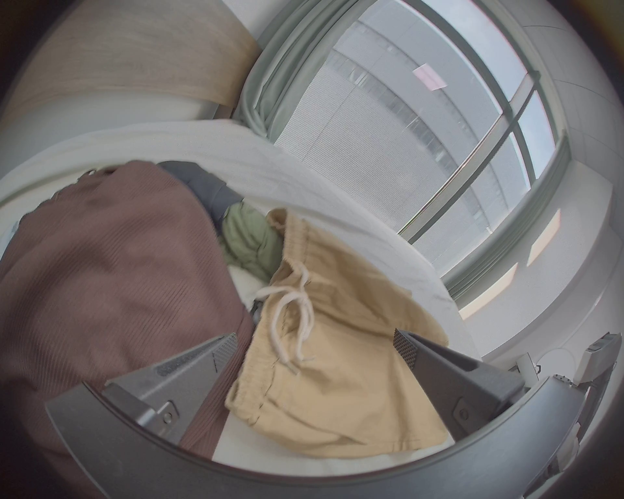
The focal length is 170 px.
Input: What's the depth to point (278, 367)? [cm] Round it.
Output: ~14 cm
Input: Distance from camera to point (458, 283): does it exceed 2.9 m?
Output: no
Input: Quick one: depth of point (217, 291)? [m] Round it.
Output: ~0.14 m
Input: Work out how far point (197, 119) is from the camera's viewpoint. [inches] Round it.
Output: ~25 in
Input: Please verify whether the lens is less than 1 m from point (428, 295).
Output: yes
